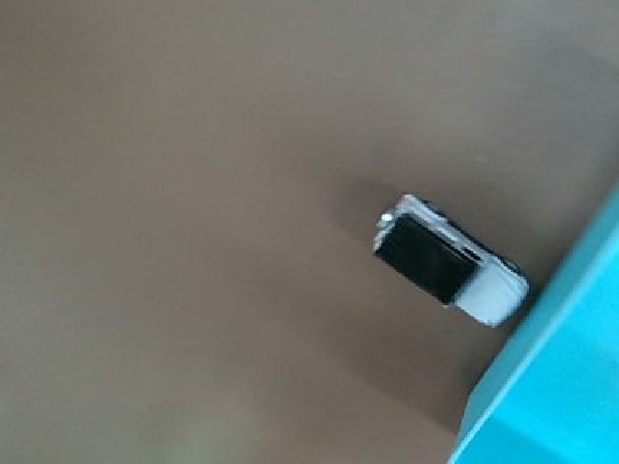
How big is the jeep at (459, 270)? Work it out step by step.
Real size ≈ 12.3 cm
Opposite edges: (382, 215), (515, 311)
Size in pixels = √((515 - 382)² + (311 - 215)²) = 164 px
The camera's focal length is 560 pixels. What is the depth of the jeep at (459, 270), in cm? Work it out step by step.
Distance = focal length × real size / size in pixels = 560 × 12.3 / 164 = 42.0 cm
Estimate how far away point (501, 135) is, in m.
0.423
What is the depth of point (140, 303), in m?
0.540
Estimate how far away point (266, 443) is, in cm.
56.9
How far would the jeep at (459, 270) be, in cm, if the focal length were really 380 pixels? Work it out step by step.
Distance = focal length × real size / size in pixels = 380 × 12.3 / 164 = 28.5 cm
